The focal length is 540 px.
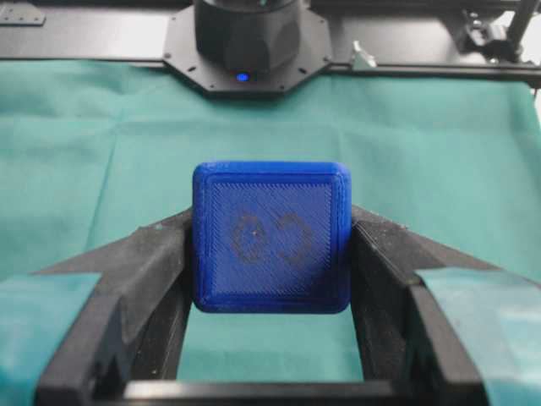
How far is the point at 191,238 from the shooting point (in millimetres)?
155

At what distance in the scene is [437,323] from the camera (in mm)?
91

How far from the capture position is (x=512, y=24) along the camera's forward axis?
2.237 ft

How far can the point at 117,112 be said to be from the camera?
59.1 cm

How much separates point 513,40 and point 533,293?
690 millimetres

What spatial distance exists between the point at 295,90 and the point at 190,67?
4.82 inches

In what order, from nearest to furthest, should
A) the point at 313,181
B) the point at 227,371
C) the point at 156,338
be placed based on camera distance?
the point at 156,338
the point at 313,181
the point at 227,371

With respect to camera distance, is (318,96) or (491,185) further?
(318,96)

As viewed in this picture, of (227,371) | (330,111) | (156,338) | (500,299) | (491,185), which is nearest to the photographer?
(500,299)

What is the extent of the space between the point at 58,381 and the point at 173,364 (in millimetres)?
54

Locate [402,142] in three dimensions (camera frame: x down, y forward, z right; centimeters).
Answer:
(-6.1, 57.3, 15.1)

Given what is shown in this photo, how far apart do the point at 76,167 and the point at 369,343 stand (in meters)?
0.461

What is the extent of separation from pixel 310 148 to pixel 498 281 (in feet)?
1.538

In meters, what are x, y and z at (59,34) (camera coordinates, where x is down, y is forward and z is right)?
(-0.211, 0.685, -0.258)

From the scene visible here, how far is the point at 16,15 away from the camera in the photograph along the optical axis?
0.711 metres

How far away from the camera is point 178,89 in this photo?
0.614 m

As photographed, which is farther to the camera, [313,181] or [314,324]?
[314,324]

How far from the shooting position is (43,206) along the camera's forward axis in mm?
507

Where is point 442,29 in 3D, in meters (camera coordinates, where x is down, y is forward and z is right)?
(-0.226, 0.711, 0.240)

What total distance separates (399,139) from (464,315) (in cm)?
50.7

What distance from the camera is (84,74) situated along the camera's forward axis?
62.3 centimetres

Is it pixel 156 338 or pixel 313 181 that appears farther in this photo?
pixel 313 181

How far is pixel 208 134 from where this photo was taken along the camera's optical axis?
0.572 meters
